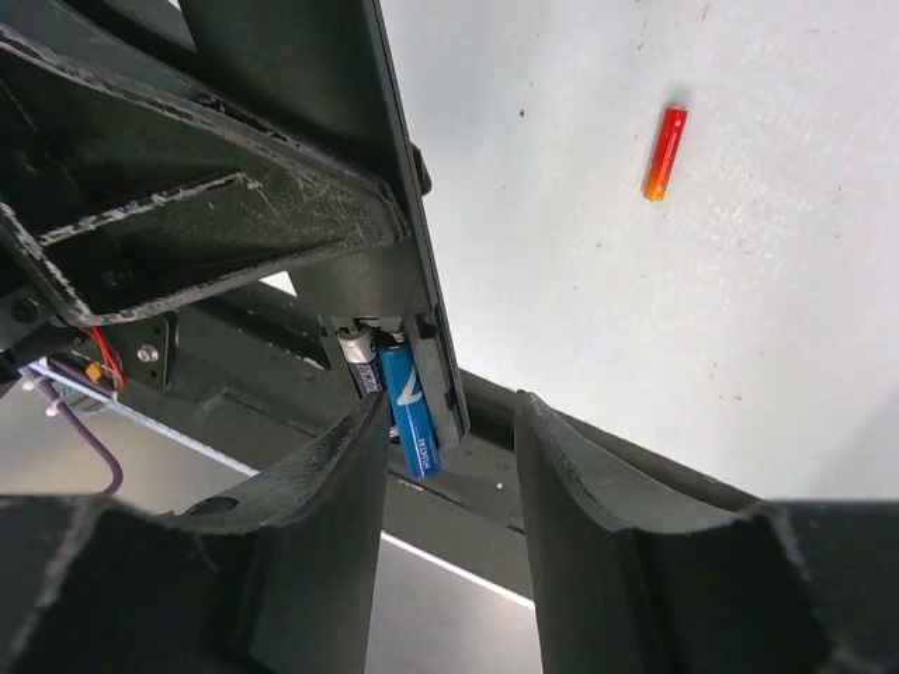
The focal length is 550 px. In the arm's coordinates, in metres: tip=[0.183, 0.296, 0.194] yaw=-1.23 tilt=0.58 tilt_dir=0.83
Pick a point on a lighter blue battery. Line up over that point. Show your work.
Lighter blue battery: at (403, 386)
Where the gripper would land: (462, 385)
Error right in the picture ≈ -0.015 m
Error up in the picture ≈ 0.001 m
Picture right, in the arm's axes = (cos(yaw), sin(yaw)) = (cos(-1.23), sin(-1.23)) = (0.334, -0.942)
Picture up, in the arm's axes = (-sin(yaw), cos(yaw)) = (0.942, 0.334)
Move = error right * picture right + error up * picture up = -0.015 * (0.334, -0.942) + 0.001 * (0.942, 0.334) = (-0.004, 0.014) m
Target = tip + move = (0.183, 0.296) + (-0.004, 0.014) = (0.179, 0.310) m
Length of the move = sqrt((-0.004)^2 + 0.014^2) = 0.015 m
Lined up already (within 0.02 m)? 0.015 < 0.02, so yes
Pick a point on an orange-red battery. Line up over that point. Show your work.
Orange-red battery: at (676, 115)
Where the gripper would land: (462, 385)
Error right in the picture ≈ 0.058 m
Error up in the picture ≈ 0.073 m
Picture right, in the arm's axes = (cos(yaw), sin(yaw)) = (cos(-1.23), sin(-1.23)) = (0.334, -0.942)
Picture up, in the arm's axes = (-sin(yaw), cos(yaw)) = (0.942, 0.334)
Move = error right * picture right + error up * picture up = 0.058 * (0.334, -0.942) + 0.073 * (0.942, 0.334) = (0.088, -0.030) m
Target = tip + move = (0.183, 0.296) + (0.088, -0.030) = (0.271, 0.266) m
Length of the move = sqrt(0.088^2 + (-0.030)^2) = 0.093 m
Lined up already (within 0.02 m)? 0.093 >= 0.02, so no
